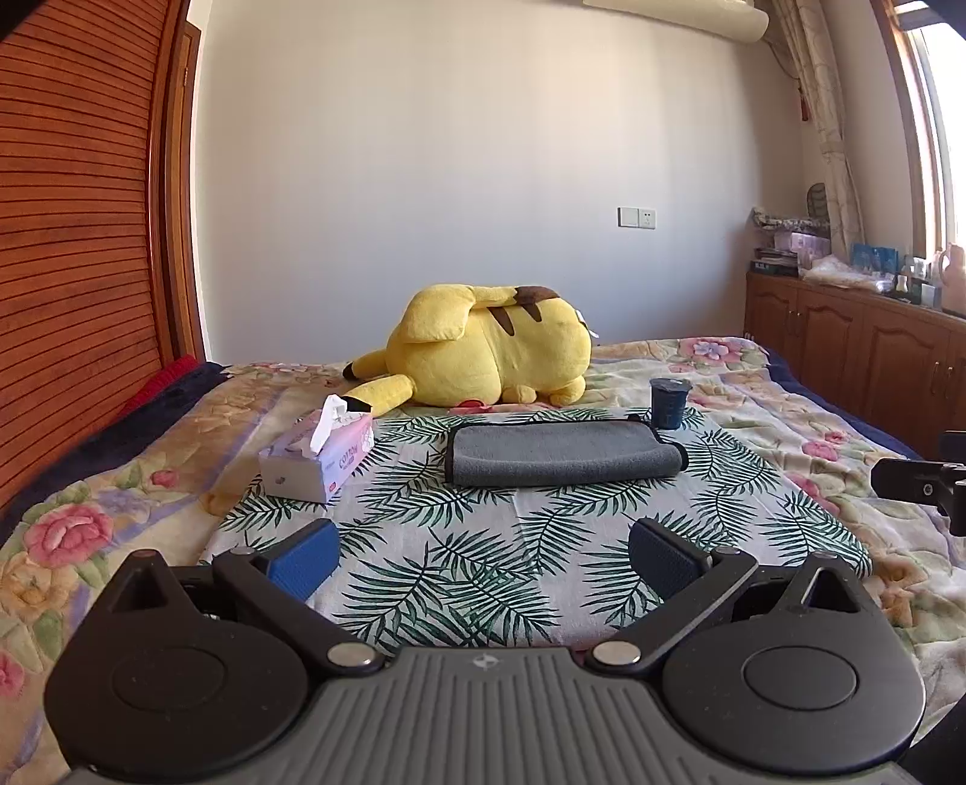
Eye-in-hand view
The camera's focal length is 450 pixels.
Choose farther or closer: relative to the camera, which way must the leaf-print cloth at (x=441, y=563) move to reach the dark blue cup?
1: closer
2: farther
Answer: 2
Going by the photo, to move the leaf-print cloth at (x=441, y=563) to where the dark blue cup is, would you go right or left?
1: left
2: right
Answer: 2
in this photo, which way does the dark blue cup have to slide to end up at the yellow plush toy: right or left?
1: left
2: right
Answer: 1
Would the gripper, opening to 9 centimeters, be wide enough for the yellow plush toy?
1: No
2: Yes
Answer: 1
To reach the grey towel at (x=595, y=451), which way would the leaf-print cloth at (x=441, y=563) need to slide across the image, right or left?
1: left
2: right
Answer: 2
